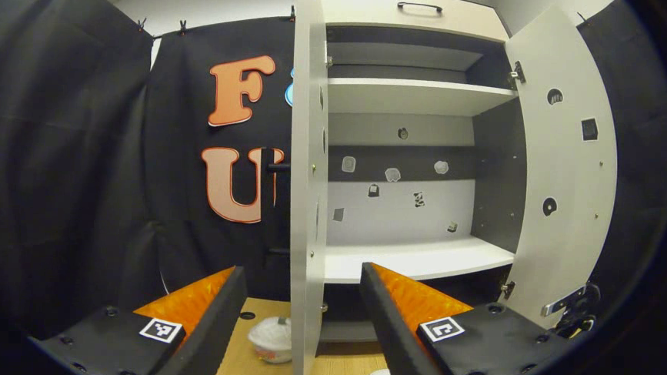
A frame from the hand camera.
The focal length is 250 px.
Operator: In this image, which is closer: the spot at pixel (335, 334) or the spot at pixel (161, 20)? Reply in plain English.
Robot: When the spot at pixel (335, 334) and the spot at pixel (161, 20) are compared by distance to the camera, the closer is the spot at pixel (335, 334).
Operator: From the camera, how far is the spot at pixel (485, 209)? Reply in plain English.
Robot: Seen from the camera, the spot at pixel (485, 209) lies at a depth of 0.676 meters.
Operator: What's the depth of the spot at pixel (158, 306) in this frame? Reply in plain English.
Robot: From the lens, the spot at pixel (158, 306) is about 0.088 meters away.
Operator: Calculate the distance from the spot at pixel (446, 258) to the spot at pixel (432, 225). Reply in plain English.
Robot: The straight-line distance between the spot at pixel (446, 258) and the spot at pixel (432, 225) is 0.220 meters.
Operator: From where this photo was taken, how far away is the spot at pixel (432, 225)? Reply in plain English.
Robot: The estimated depth of the spot at pixel (432, 225) from the camera is 0.768 meters.
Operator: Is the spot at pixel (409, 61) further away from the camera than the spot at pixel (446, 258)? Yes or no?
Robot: yes
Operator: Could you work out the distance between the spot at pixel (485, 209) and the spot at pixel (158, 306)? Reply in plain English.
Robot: The 3D distance between the spot at pixel (485, 209) and the spot at pixel (158, 306) comes to 0.817 meters.
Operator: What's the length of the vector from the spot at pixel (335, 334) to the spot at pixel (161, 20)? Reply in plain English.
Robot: The distance from the spot at pixel (335, 334) to the spot at pixel (161, 20) is 1.732 meters.
